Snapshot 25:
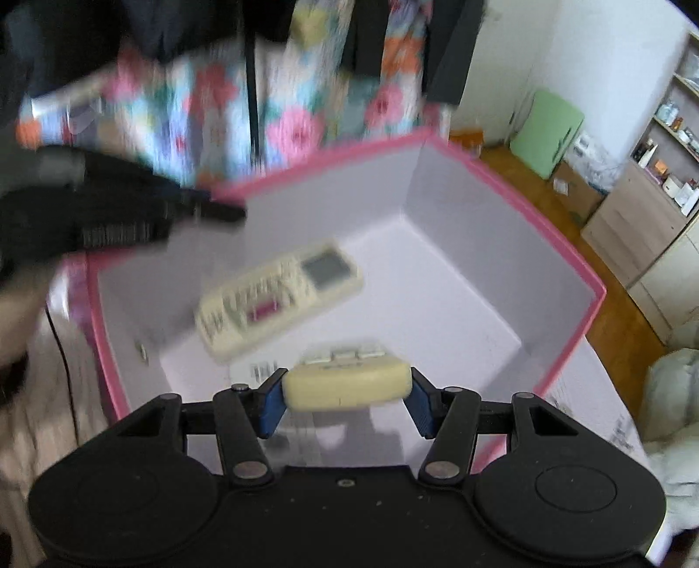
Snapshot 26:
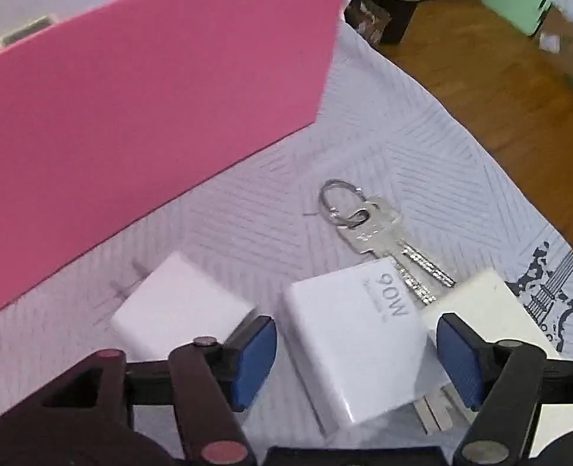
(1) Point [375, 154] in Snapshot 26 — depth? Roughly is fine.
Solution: The z-distance from the camera to point [375, 154] in Snapshot 26 is 26 centimeters.
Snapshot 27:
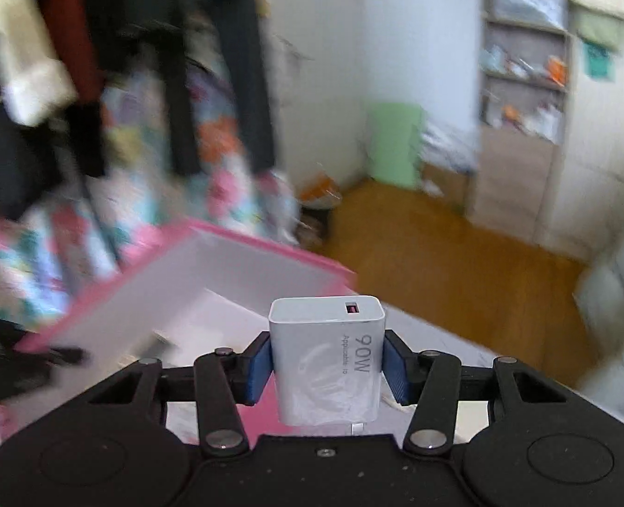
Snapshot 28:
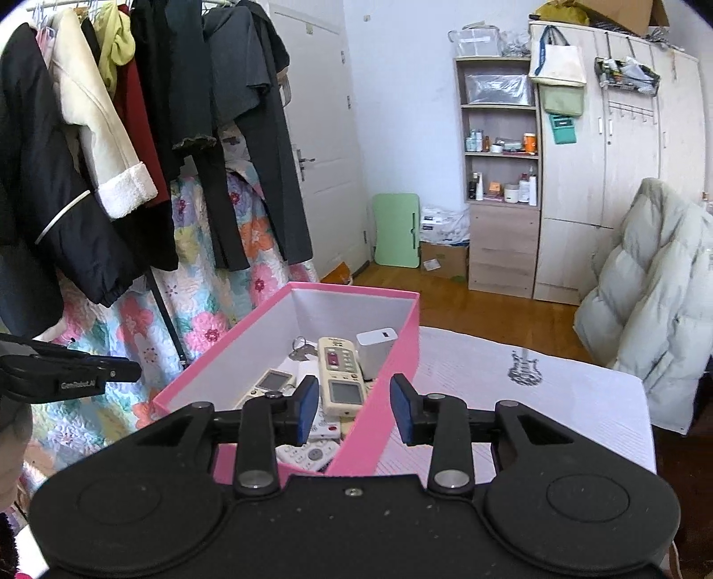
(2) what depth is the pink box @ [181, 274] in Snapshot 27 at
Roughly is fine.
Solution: Along the camera's viewing axis, the pink box @ [181, 274] in Snapshot 27 is 40 centimeters out.
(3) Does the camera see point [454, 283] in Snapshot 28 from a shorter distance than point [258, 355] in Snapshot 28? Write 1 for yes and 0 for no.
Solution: 0
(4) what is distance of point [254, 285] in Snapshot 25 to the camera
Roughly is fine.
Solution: The camera sees point [254, 285] in Snapshot 25 at a depth of 27 centimeters.
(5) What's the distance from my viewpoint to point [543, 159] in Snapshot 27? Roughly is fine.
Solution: Point [543, 159] in Snapshot 27 is at a depth of 149 centimeters.
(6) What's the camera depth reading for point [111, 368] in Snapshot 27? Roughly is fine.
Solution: The estimated depth of point [111, 368] in Snapshot 27 from the camera is 32 centimeters.
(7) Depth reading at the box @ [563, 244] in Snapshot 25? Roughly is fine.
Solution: Along the camera's viewing axis, the box @ [563, 244] in Snapshot 25 is 21 centimeters out.
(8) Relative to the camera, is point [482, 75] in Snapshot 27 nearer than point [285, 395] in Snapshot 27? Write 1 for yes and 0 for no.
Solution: 0
